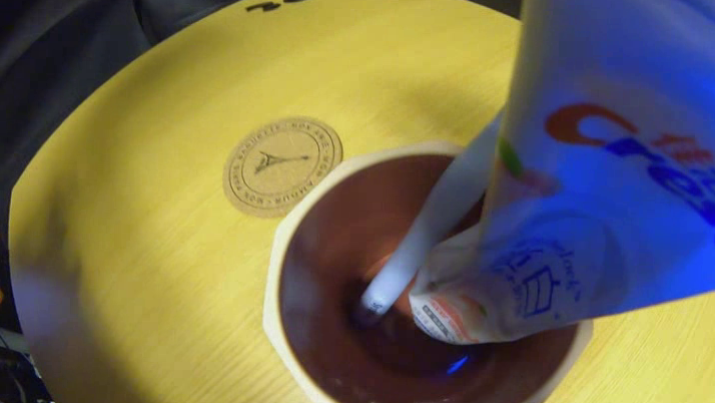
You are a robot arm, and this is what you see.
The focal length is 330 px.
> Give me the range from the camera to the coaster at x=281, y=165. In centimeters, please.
Estimated at 23.6 cm.
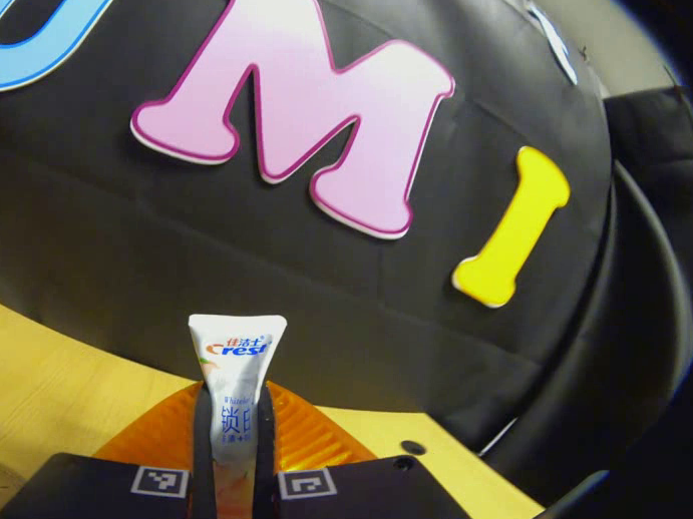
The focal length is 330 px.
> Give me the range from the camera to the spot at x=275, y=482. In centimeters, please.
Estimated at 6.7 cm.
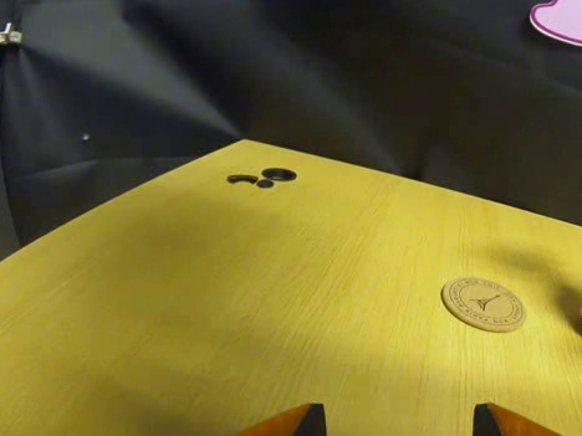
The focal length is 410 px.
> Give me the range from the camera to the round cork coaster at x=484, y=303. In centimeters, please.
Estimated at 36.6 cm.
